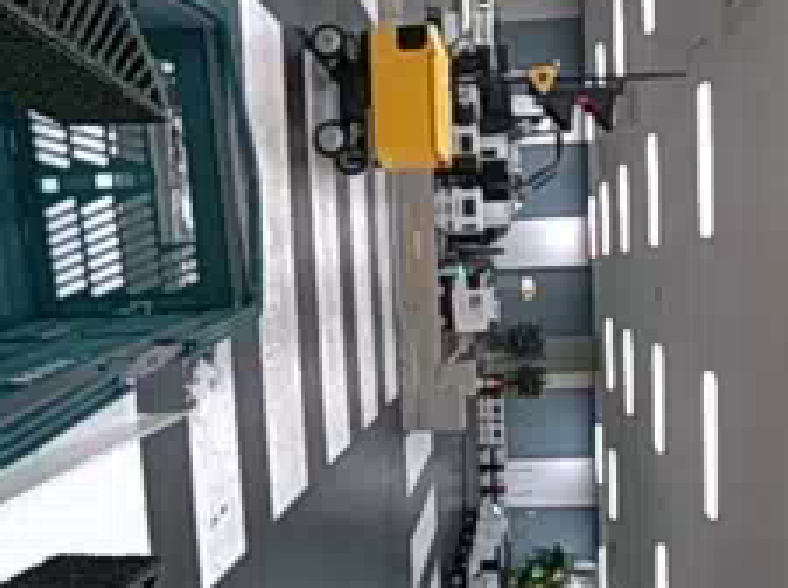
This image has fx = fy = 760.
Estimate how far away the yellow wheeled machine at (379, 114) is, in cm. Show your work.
True span ≈ 71.1 cm
Opposite edges: (379, 26), (379, 162)
Span in pixels = 162 − 26 = 136 px
Distance = focal length × true span / span in pixels = 760 × 71.1 / 136 = 397.3 cm
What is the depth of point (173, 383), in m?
2.339
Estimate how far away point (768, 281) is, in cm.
485.3
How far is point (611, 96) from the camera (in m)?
6.208
